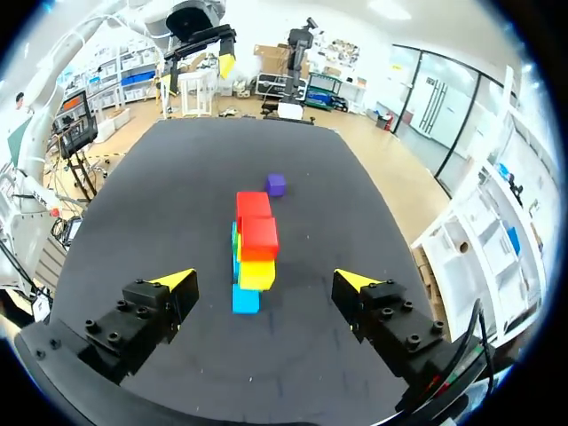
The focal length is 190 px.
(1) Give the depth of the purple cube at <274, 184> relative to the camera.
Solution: Depth: 0.3 meters.
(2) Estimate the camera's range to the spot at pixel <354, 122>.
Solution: The depth is 3.3 meters.
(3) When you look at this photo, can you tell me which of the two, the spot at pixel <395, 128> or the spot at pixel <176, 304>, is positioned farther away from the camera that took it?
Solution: The spot at pixel <395, 128>, it's more distant.
